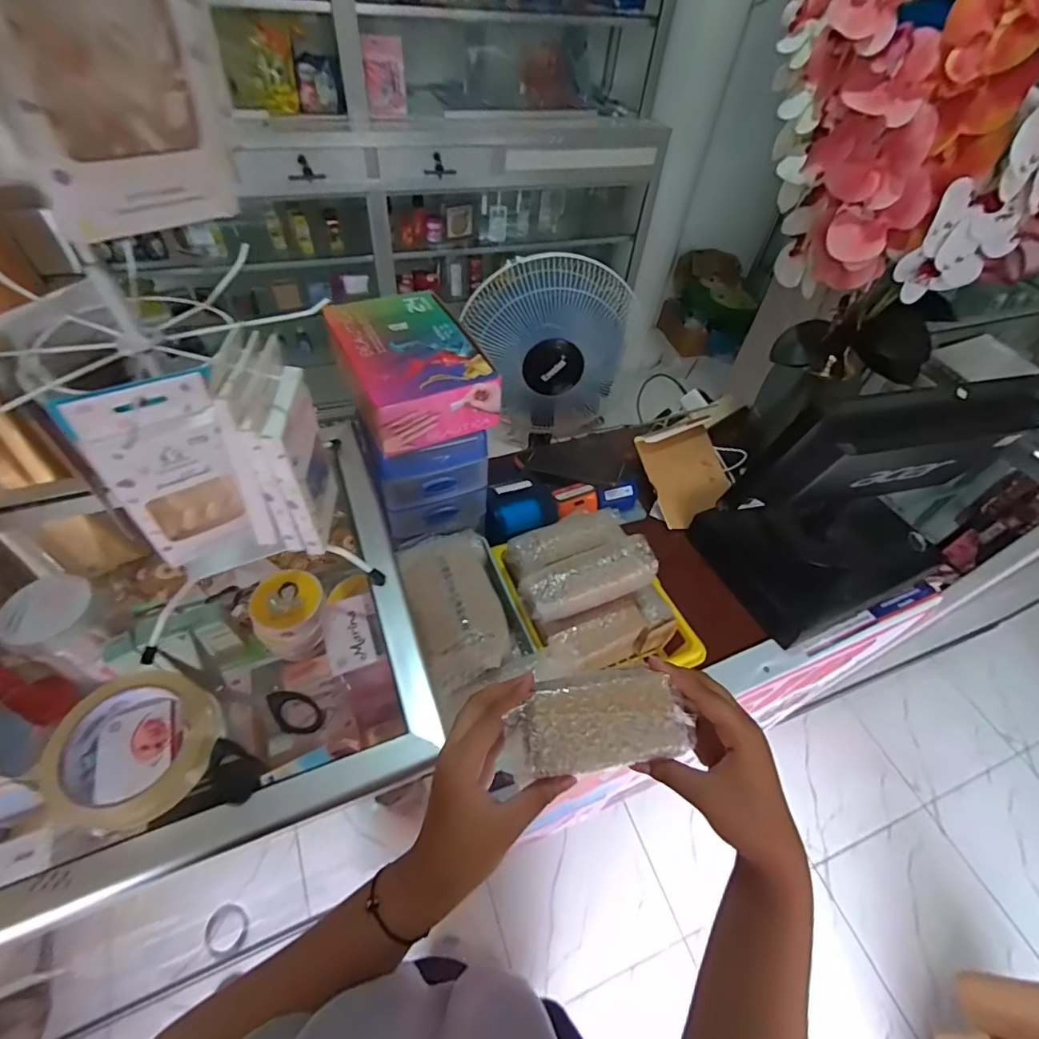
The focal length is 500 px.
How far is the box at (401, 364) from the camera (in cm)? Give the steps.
Edge pixels: (390, 296), (440, 445)
True size ~ 18.3 cm
Size in pixels = sqrt((440 - 390)**2 + (445 - 296)**2) = 157 px
Depth = focal length * true size / size in pixels = 500 * 18.3 / 157 = 58.3 cm
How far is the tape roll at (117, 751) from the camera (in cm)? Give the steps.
Edge pixels: (42, 751), (213, 751)
True size ~ 12.2 cm
Size in pixels = 213 - 42 = 171 px
Depth = focal length * true size / size in pixels = 500 * 12.2 / 171 = 35.7 cm
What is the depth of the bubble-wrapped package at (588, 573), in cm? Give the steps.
Edge pixels: (527, 604), (653, 555)
True size ~ 16.4 cm
Size in pixels = sqrt((653 - 527)**2 + (604 - 555)**2) = 135 px
Depth = focal length * true size / size in pixels = 500 * 16.4 / 135 = 60.7 cm
